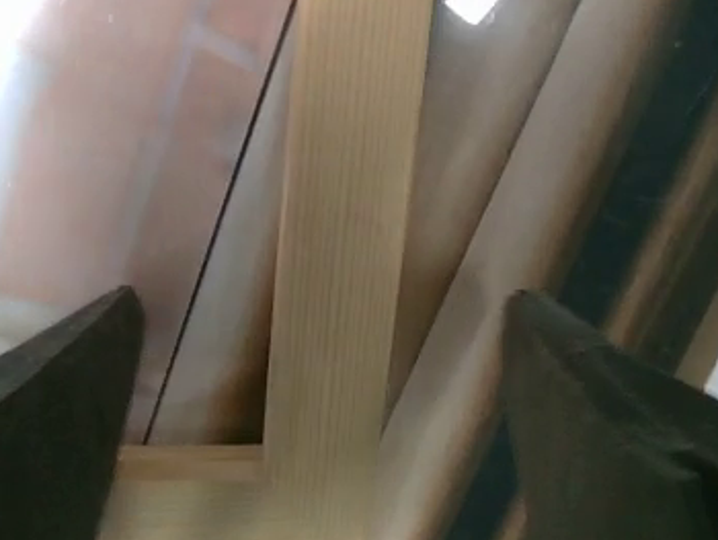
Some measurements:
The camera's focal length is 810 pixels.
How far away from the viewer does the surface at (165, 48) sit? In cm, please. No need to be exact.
14 cm.
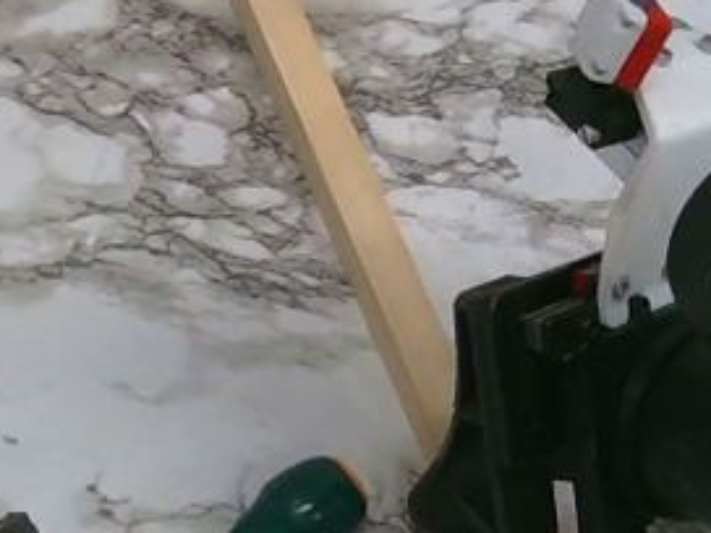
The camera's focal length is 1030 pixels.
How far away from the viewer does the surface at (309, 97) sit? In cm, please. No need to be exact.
42 cm.
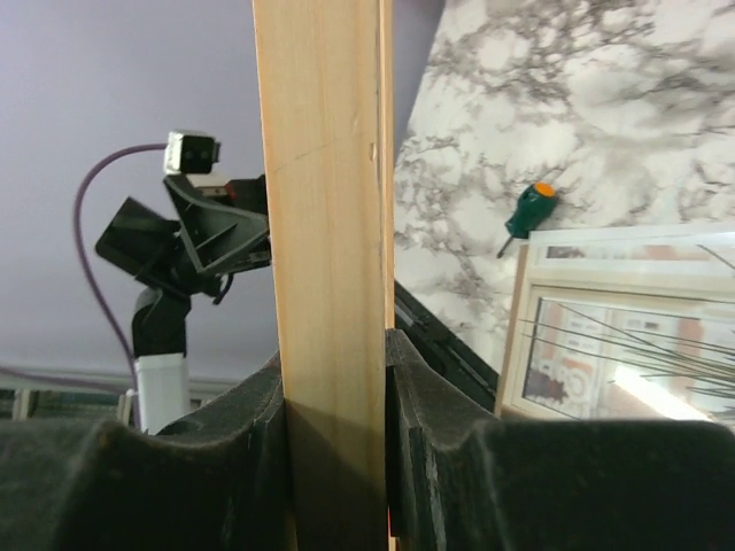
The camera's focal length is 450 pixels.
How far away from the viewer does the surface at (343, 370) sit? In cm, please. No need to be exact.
8 cm.
